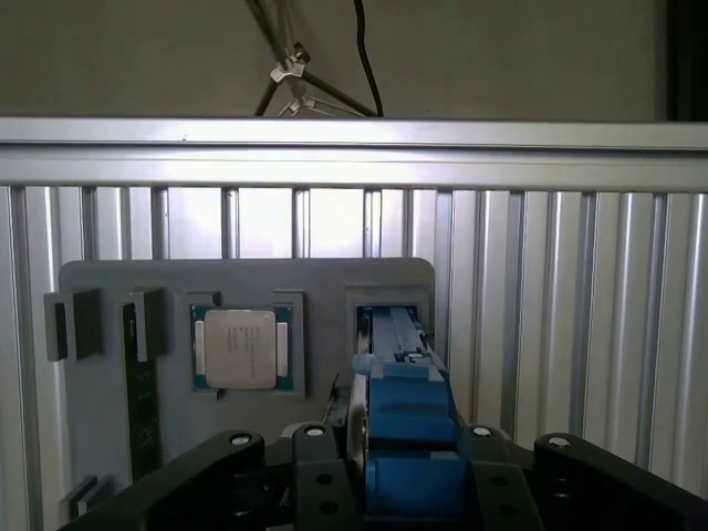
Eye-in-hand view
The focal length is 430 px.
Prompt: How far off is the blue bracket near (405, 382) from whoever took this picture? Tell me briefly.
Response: Depth: 4.3 inches.

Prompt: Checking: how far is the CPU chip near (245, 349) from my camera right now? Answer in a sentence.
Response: Its depth is about 8.9 inches.

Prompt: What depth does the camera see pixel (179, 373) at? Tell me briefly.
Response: About 9.5 inches.

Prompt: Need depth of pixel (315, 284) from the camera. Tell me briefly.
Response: About 9.3 inches from the camera.

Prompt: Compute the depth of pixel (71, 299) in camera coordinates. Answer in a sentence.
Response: Pixel (71, 299) sits about 8.5 inches away.

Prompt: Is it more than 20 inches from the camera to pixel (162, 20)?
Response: Yes

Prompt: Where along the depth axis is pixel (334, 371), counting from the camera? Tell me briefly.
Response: Roughly 9.4 inches from the viewpoint.

